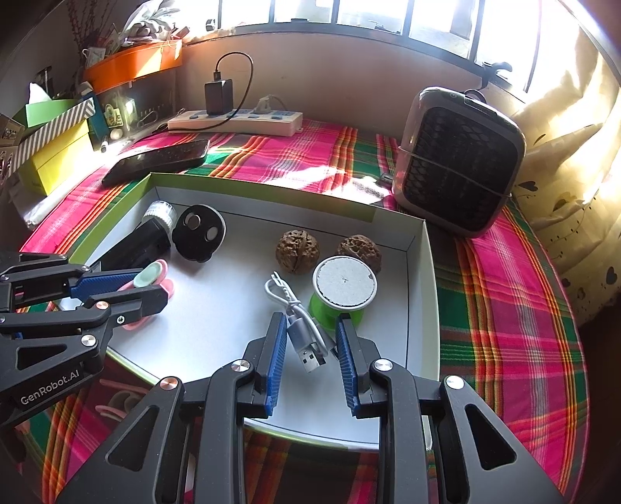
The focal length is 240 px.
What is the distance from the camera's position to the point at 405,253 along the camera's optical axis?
18.1 centimetres

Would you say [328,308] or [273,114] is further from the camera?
[273,114]

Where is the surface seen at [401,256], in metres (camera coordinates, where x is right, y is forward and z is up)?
(0.074, 0.180, 0.003)

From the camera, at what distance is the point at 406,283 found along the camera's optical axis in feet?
0.54

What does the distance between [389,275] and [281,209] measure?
0.09 metres

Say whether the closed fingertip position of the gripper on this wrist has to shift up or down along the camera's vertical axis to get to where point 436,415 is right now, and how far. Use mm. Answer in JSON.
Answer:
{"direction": "down", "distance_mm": 18}

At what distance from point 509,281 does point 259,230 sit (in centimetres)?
24.8

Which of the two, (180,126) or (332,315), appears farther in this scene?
(180,126)

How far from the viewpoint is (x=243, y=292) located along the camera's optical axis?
0.15m

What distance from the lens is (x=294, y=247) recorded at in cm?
14.8

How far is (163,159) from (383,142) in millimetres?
353

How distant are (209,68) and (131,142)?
25.6 centimetres

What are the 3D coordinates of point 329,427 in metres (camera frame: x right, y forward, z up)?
(0.011, 0.100, -0.085)

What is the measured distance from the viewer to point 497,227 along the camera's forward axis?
0.24 meters

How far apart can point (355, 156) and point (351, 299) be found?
258 millimetres

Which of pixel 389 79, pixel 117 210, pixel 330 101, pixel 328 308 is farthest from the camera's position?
pixel 330 101

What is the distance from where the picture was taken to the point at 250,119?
0.33m

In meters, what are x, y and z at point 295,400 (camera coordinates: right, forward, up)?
(-0.007, 0.109, -0.073)

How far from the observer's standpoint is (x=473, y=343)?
13.5 centimetres

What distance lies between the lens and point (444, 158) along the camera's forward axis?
0.17 m

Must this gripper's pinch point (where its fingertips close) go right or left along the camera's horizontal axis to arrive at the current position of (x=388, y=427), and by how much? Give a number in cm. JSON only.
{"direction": "right", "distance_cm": 2.1}

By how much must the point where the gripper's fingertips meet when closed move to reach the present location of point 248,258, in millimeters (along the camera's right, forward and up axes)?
(-45, 39, 37)

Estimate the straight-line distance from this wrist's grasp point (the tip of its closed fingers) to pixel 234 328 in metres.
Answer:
0.04

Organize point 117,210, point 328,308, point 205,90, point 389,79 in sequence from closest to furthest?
1. point 328,308
2. point 117,210
3. point 205,90
4. point 389,79

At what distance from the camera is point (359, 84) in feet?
1.20

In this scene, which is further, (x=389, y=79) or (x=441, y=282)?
(x=389, y=79)

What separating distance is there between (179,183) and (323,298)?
163mm
